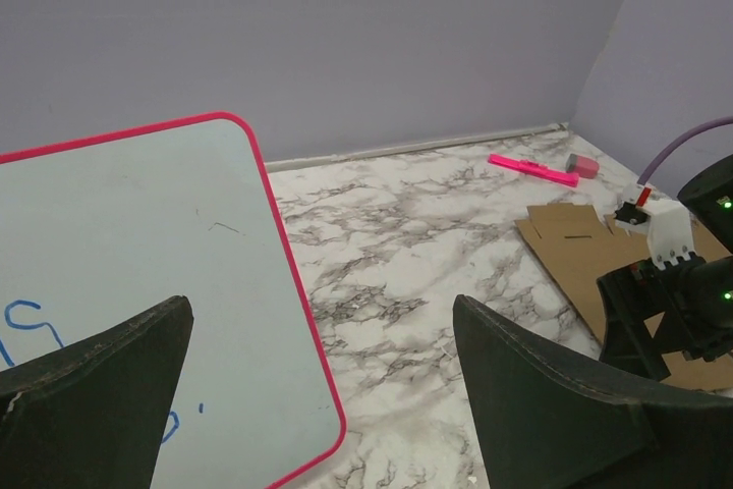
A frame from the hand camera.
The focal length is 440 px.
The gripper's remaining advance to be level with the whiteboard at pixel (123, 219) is 0.132 metres.
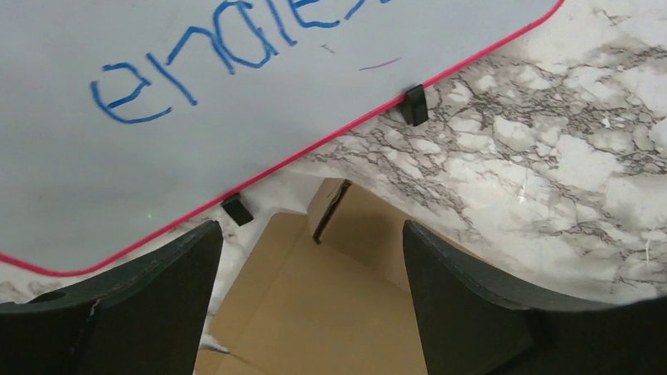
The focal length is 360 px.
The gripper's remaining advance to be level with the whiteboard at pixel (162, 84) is 0.075 metres.
